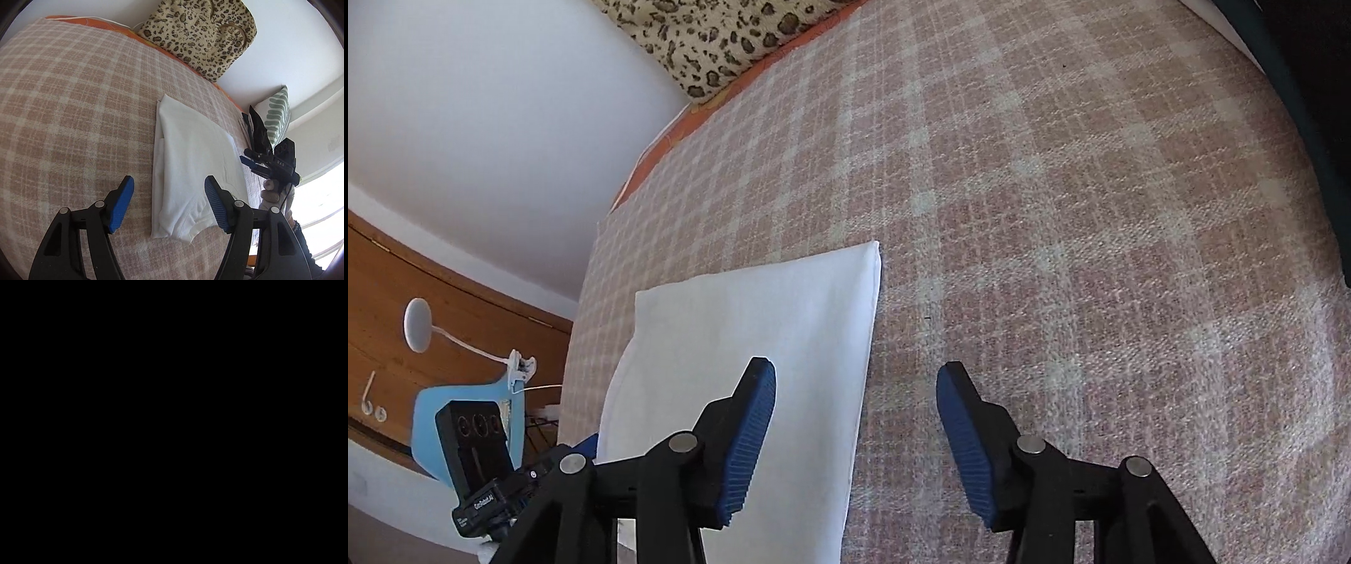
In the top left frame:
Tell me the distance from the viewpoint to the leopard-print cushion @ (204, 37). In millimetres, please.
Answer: about 332mm
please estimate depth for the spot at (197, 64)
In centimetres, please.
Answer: about 40.5cm
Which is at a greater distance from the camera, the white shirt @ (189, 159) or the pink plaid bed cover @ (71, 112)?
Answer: the white shirt
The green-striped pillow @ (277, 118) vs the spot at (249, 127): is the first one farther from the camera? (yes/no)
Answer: yes
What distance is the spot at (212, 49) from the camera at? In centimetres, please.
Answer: about 37.8cm
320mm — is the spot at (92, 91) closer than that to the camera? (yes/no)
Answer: yes
